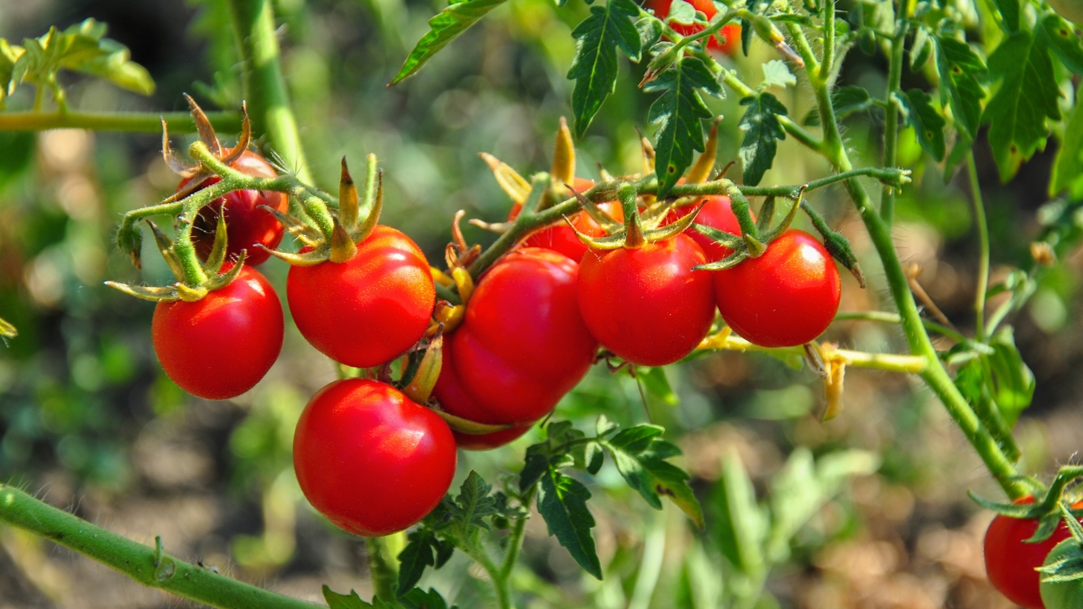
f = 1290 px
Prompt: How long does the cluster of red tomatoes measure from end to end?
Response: Approximately 6 inches

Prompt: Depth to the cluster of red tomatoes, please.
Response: Approximately 12 inches

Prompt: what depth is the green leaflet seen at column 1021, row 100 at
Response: Approximately 13 inches

